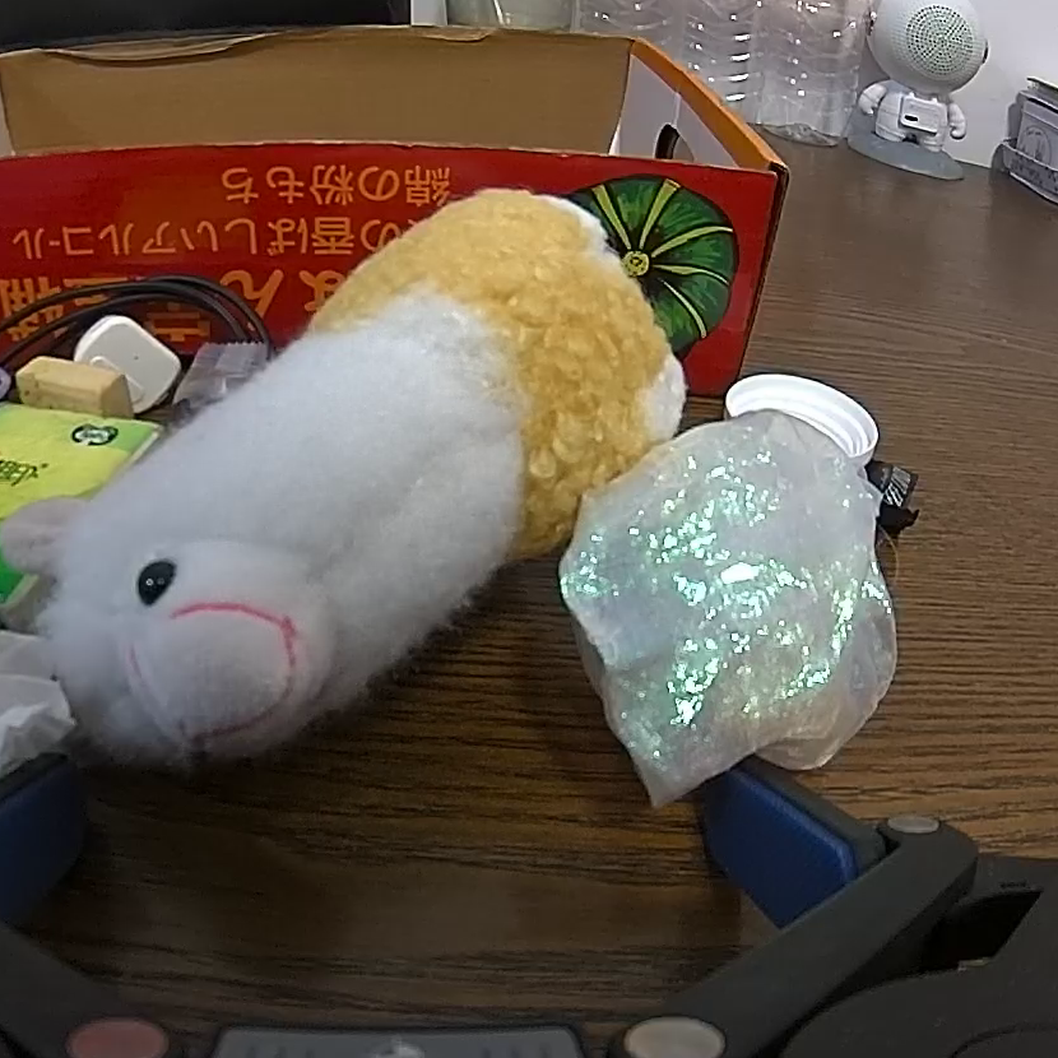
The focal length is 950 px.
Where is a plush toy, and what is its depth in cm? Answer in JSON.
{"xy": [360, 478], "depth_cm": 12.5}
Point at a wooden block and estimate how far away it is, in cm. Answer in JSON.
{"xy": [73, 389], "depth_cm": 22.8}
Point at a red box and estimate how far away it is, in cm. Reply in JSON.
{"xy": [258, 236], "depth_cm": 24.1}
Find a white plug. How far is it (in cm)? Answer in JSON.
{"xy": [130, 357], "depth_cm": 24.3}
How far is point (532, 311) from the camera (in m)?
0.132
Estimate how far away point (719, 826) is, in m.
0.126
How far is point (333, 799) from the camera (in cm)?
15.8
